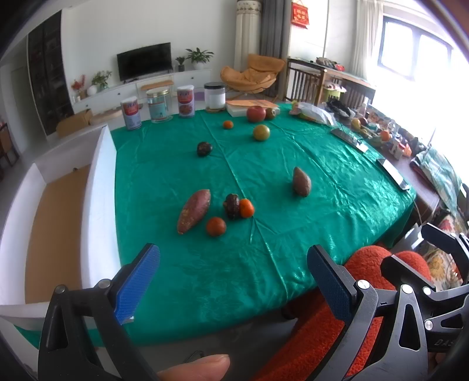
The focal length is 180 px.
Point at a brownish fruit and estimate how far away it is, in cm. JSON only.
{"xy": [196, 208], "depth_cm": 29.1}
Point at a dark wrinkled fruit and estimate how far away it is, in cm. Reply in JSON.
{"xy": [232, 201], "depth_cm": 29.9}
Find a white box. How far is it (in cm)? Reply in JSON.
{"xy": [90, 147], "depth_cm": 38.5}
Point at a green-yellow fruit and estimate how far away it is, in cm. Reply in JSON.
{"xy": [261, 132], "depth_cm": 48.9}
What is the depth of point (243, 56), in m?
2.22
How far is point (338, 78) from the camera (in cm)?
220.4
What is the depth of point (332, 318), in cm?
16.8
